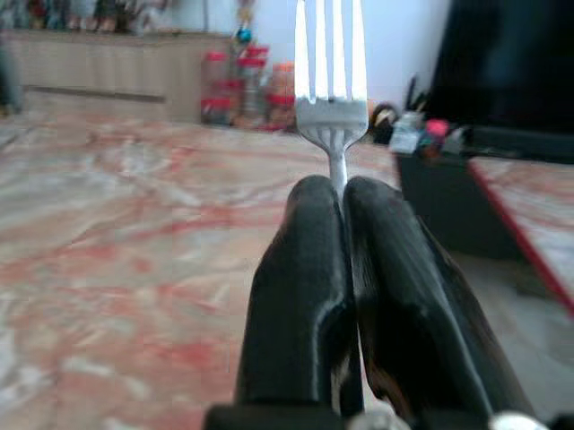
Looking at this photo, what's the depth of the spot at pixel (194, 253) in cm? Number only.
36.3
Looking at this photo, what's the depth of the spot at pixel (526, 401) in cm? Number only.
5.9
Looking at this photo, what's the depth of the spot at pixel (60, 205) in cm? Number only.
44.8
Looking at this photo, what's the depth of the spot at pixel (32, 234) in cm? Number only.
38.6
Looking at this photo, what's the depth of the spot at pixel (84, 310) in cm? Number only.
28.8
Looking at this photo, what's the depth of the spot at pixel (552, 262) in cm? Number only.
39.1
